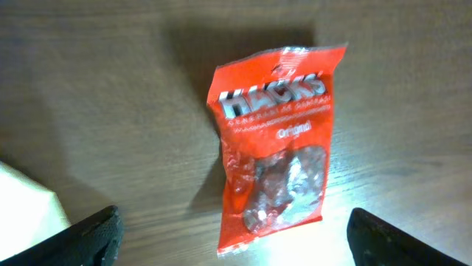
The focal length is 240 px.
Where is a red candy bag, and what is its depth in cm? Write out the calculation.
Position in the image: (271, 100)
Opposite edges: (276, 49), (278, 230)
Size in pixels = √((278 − 276)² + (230 − 49)²) = 181 px
Real size ≈ 13.6 cm
Depth = focal length × real size ÷ size in pixels = 240 × 13.6 ÷ 181 = 18.0 cm
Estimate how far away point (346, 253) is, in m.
0.282
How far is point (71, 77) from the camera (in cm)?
15.8
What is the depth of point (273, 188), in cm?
17.8
